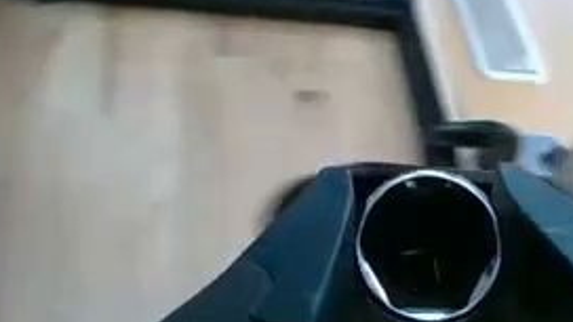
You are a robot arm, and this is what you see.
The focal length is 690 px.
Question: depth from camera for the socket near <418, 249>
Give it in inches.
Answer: 4.0

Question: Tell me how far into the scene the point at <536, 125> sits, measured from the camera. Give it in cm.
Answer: 67.9

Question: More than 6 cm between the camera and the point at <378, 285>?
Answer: Yes

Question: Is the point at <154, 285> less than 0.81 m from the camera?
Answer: Yes

